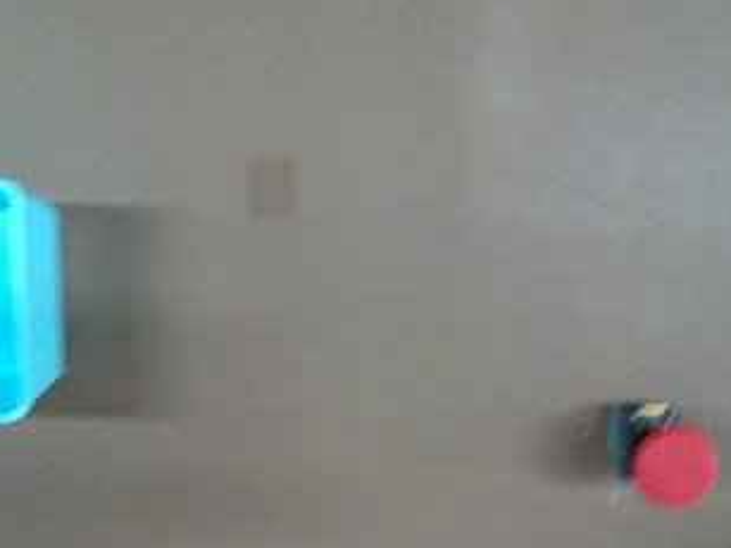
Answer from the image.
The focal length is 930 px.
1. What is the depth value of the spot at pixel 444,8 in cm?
47.8 cm
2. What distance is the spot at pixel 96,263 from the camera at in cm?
48.5 cm
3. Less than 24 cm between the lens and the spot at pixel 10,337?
no
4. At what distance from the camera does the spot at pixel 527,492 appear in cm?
48.9 cm
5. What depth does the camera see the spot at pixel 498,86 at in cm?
48.0 cm
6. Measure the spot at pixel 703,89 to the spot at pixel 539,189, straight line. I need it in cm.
9.7 cm
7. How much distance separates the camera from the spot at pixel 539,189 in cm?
48.2 cm
